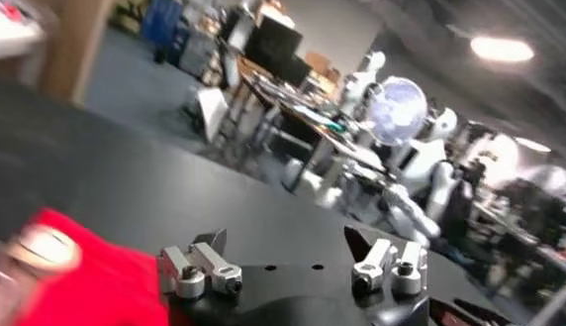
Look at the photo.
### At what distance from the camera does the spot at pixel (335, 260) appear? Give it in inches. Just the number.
20.7

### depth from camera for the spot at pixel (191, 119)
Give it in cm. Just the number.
354.4

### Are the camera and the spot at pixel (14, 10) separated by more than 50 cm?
Yes

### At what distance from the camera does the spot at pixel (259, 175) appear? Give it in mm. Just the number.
3087

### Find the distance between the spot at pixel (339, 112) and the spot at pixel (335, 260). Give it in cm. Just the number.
260.1

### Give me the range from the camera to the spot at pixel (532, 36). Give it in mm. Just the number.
4707

